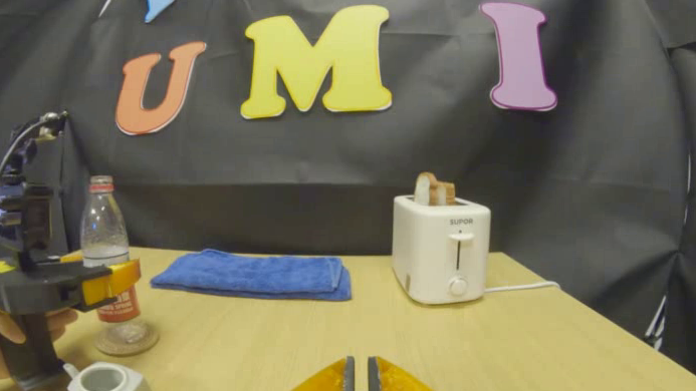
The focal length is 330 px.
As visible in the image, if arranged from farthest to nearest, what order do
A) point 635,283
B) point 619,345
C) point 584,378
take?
point 635,283 > point 619,345 > point 584,378

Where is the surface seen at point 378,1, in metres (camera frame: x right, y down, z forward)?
(0.066, -0.557, 0.674)

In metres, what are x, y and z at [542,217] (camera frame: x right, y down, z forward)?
(0.416, 0.046, 0.601)

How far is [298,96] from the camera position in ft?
2.380

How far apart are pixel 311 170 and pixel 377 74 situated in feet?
0.939

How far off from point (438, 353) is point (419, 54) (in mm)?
657

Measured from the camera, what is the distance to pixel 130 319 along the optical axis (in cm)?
30.2

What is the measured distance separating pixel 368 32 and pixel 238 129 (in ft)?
1.338

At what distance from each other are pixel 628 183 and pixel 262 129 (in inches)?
33.25

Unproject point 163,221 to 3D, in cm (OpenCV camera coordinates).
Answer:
(-50.4, 7.0, 77.4)

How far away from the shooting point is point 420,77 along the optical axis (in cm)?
65.1

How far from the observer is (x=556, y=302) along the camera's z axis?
407 mm

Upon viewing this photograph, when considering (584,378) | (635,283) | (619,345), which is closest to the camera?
(584,378)

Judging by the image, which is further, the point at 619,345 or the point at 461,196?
the point at 461,196

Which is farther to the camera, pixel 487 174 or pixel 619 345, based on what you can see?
pixel 487 174

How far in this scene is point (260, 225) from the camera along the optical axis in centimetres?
73.7

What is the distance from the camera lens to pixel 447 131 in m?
0.645

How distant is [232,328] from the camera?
0.391 m

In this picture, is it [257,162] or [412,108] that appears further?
[257,162]

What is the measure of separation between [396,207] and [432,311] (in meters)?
0.242

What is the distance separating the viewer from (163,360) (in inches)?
11.36

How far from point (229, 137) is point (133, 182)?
352mm

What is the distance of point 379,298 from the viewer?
49.8 cm
